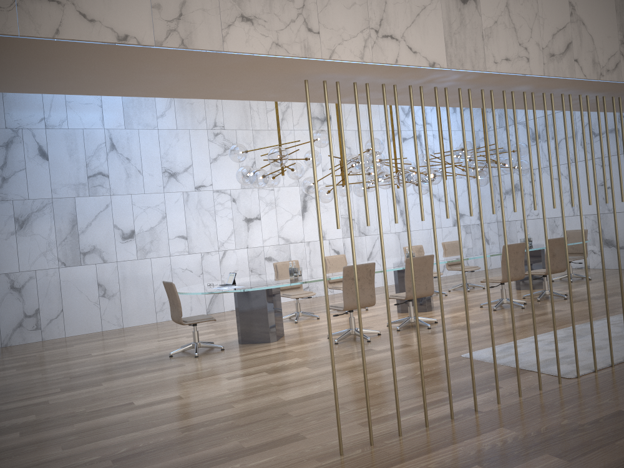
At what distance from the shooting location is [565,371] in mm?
4921

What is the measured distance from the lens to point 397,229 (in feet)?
44.4

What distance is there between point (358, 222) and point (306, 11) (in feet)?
32.2

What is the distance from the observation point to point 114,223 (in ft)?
34.0

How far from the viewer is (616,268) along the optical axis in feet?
40.4

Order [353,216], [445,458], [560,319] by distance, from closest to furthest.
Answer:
[445,458] → [560,319] → [353,216]

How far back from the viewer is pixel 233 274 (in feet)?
25.4

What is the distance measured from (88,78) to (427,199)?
11526mm

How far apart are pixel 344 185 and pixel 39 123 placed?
555cm

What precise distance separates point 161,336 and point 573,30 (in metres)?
7.22

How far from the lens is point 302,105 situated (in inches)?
488

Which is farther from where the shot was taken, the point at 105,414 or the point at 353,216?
the point at 353,216

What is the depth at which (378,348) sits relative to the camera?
6625 millimetres

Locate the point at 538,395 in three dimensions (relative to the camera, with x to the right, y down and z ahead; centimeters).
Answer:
(179, 128, 440)

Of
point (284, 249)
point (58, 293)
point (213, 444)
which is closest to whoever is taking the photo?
point (213, 444)

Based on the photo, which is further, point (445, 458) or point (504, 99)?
point (504, 99)

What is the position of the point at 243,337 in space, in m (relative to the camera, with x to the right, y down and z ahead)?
(-0.96, 1.44, 7.68)

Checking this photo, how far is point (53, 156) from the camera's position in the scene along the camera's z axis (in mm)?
9914

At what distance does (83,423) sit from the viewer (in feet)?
15.7

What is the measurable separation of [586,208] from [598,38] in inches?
359

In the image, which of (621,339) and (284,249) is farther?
(284,249)

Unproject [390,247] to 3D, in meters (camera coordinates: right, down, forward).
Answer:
(1.90, 0.32, 13.40)

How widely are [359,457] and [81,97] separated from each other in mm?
8965
